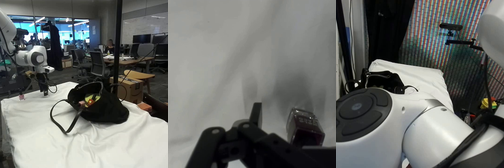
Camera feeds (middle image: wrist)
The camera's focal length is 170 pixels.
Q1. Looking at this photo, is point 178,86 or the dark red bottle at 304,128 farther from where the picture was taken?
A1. point 178,86

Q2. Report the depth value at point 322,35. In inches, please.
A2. 6.3

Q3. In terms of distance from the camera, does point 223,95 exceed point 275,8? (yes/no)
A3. Yes.

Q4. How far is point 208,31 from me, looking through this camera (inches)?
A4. 6.9

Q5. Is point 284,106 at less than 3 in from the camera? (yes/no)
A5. No.

